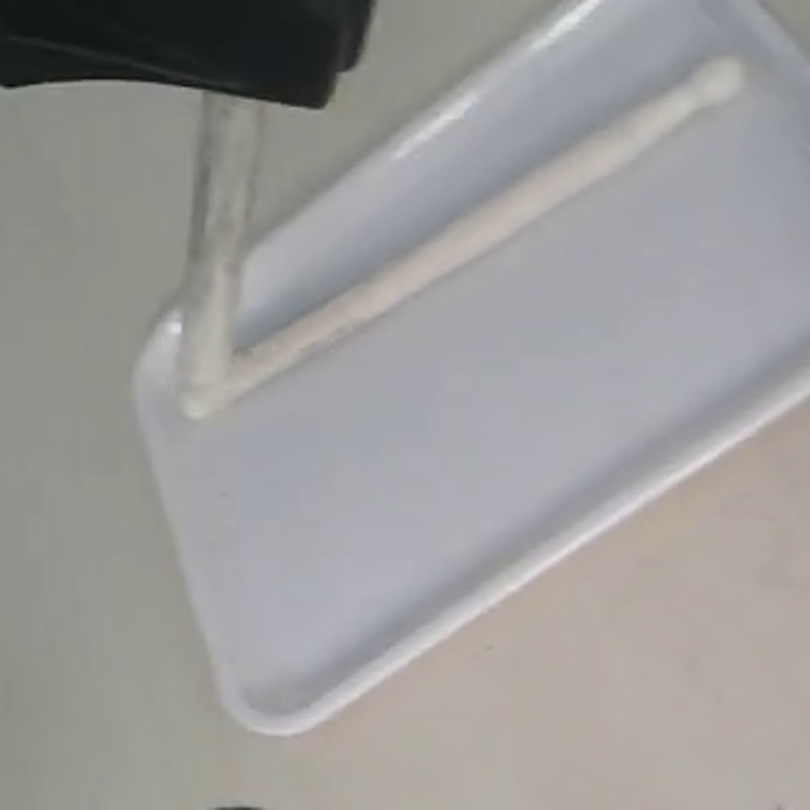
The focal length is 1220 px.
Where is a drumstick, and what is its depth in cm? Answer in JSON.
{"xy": [716, 80], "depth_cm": 39.1}
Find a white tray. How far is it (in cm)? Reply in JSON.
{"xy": [378, 495], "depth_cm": 40.4}
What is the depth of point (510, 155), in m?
0.429
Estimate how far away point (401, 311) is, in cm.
42.8
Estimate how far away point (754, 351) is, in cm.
35.7
